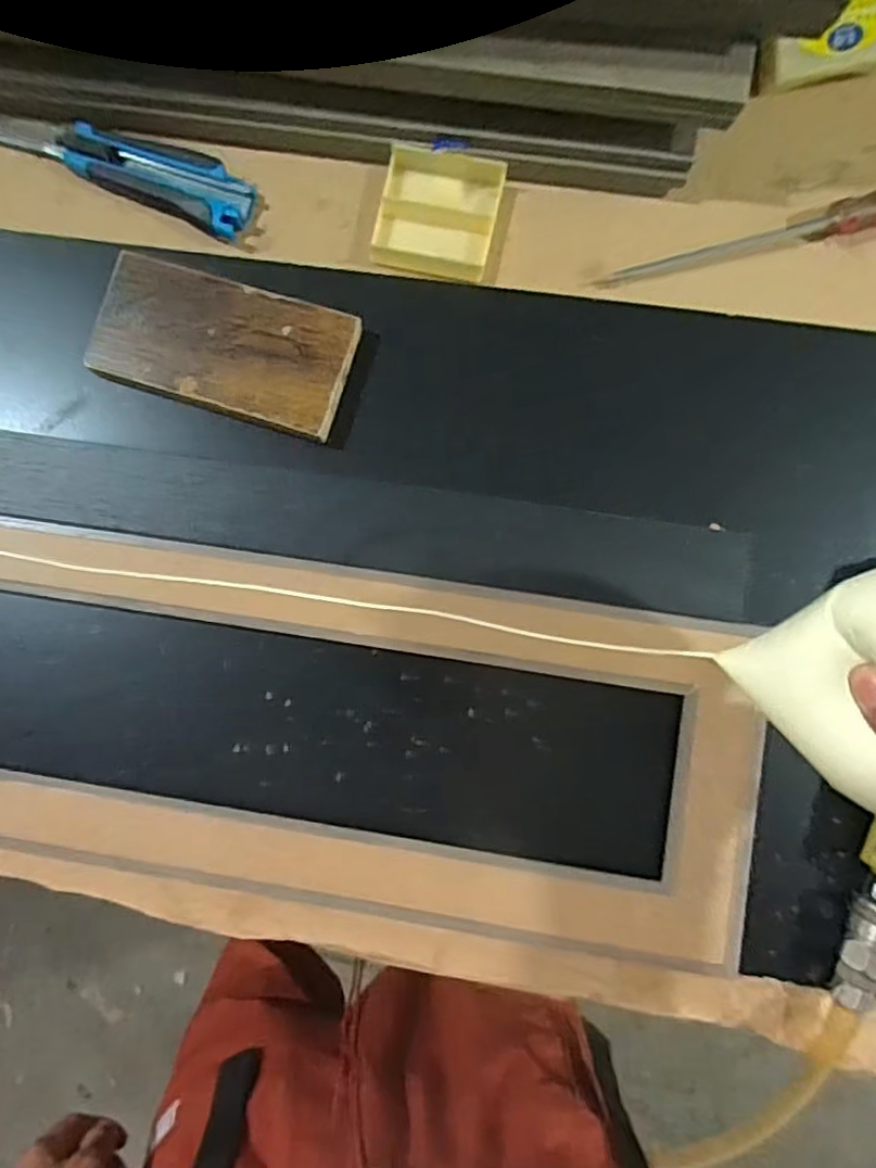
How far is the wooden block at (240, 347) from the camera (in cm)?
39.5
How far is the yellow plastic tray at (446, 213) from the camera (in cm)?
39.6
